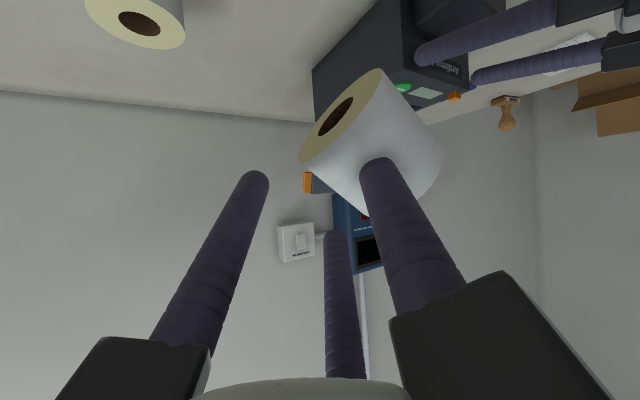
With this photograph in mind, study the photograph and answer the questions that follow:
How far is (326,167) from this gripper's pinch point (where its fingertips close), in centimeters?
4.0

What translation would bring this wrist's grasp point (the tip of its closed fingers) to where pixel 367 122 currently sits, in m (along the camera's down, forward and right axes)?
(-0.024, -0.052, 0.019)

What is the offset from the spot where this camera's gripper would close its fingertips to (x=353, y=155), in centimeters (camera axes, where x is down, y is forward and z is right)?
(-1.2, -4.7, 1.5)

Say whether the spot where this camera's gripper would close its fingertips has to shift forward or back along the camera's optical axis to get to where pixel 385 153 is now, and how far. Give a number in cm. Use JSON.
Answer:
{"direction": "back", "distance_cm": 4.6}

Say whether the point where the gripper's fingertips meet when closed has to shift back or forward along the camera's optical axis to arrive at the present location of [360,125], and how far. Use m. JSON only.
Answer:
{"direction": "back", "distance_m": 0.053}

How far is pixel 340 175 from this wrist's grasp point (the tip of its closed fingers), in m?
0.039

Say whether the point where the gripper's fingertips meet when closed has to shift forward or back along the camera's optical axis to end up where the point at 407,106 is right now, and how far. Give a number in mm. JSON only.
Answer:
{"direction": "back", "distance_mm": 40}

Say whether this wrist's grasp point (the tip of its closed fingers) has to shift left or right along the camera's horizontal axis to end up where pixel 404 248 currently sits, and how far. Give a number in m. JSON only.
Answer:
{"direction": "right", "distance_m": 0.021}

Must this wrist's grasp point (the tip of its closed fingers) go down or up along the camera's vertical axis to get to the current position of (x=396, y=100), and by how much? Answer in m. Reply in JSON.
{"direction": "up", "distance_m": 0.036}

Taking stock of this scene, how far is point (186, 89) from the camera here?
37.0 cm

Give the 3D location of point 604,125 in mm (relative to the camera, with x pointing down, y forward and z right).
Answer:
(-364, 1096, 1392)

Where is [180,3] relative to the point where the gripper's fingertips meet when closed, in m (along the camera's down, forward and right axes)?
(-0.145, 0.032, -0.107)

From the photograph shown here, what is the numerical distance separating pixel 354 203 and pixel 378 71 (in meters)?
0.063

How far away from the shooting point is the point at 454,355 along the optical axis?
3.6 centimetres

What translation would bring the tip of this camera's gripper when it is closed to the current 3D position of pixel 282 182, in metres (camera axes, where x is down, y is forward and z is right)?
(-0.037, 0.419, -0.093)

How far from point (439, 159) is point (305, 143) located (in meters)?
0.070

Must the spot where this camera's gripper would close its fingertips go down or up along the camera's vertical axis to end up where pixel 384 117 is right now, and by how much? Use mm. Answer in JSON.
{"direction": "up", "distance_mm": 27}

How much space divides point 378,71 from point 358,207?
0.066 metres

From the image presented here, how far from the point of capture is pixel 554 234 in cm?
137.0

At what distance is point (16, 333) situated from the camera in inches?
13.42
